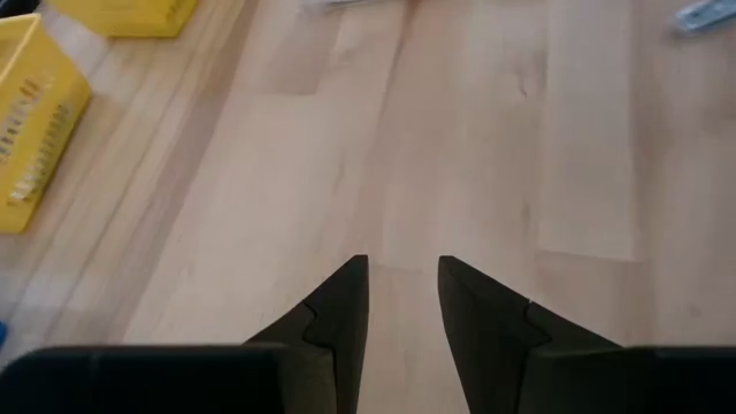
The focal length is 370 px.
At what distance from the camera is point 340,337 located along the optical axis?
2.61 inches

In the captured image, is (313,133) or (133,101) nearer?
(313,133)

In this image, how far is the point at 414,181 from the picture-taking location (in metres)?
0.203

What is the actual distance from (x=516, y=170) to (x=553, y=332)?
0.475 feet

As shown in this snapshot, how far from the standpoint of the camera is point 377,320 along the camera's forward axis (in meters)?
0.176

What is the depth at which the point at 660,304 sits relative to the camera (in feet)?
0.507

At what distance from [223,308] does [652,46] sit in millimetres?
276

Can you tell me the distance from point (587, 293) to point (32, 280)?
0.314 metres

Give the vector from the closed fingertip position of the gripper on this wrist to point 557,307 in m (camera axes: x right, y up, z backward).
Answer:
(0.072, -0.024, -0.053)

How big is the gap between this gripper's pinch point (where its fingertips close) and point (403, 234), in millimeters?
83

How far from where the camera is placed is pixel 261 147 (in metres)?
0.235

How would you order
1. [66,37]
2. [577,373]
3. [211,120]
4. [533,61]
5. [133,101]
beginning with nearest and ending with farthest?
[577,373] < [533,61] < [211,120] < [133,101] < [66,37]

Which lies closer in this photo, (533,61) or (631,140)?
(631,140)

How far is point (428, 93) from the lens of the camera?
0.226 metres

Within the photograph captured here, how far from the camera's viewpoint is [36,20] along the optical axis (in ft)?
0.808

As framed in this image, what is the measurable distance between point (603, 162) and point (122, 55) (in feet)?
1.190

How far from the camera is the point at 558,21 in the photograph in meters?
0.227

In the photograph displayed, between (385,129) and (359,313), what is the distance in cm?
15.3

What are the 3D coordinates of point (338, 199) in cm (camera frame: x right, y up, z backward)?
(-1.8, 0.6, -20.8)

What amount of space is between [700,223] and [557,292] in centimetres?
7.1

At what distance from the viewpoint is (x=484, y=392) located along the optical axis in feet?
0.244

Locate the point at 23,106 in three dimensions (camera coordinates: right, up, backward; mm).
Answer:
(-227, 68, -241)

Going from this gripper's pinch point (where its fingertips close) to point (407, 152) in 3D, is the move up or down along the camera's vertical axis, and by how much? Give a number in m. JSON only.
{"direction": "up", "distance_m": 0.052}

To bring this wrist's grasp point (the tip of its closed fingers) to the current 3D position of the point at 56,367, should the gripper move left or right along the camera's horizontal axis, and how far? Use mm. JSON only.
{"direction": "left", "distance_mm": 40}

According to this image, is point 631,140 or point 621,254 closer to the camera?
point 621,254

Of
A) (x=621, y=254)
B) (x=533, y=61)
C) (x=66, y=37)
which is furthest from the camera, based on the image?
(x=66, y=37)

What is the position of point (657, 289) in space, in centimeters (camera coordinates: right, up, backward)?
(12.2, -3.4, -15.7)
